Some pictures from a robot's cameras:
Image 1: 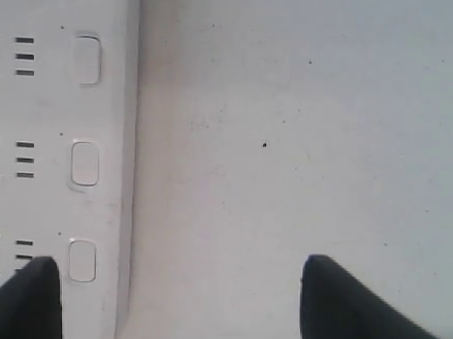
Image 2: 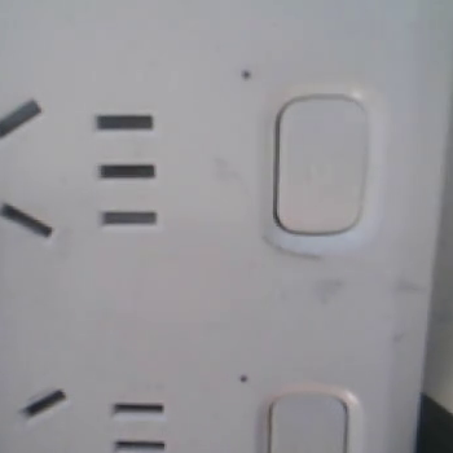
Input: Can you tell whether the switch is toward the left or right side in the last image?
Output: right
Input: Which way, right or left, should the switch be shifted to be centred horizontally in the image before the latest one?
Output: right
